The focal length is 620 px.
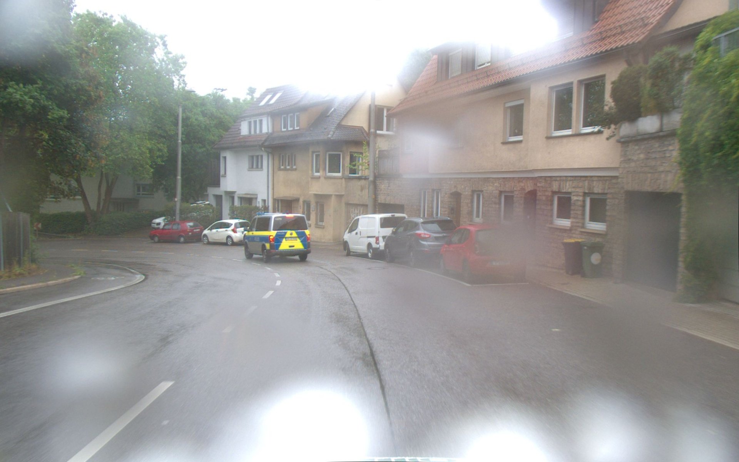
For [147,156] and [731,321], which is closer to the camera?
[731,321]

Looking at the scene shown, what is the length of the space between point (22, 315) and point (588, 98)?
14.9m

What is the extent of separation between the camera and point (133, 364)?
22.4ft

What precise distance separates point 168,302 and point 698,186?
1029 centimetres

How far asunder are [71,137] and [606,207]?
19401 mm

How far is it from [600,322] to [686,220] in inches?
122

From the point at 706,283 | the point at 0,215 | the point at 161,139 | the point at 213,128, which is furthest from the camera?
the point at 213,128

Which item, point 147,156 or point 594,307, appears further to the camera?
point 147,156

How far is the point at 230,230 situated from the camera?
3868cm

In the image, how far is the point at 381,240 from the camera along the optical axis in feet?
84.6

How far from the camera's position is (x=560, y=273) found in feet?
56.1

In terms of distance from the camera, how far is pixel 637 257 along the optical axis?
14.5m

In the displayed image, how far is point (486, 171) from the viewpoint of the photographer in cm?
2380

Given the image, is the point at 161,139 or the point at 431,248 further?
the point at 161,139

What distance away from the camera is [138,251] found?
37.0 m

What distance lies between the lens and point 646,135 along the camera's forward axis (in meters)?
13.6

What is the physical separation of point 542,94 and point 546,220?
3700 mm

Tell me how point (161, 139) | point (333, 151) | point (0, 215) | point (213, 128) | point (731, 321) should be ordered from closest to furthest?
point (731, 321) < point (0, 215) < point (333, 151) < point (161, 139) < point (213, 128)

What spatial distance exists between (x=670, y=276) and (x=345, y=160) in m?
24.8

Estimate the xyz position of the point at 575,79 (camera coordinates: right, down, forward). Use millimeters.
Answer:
(5677, -4011, 17655)

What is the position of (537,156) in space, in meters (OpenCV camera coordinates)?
(5.05, -2.10, 19.35)

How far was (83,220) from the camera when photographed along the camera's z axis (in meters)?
50.3

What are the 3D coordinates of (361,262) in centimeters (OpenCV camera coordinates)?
(-53, 130, 2425)
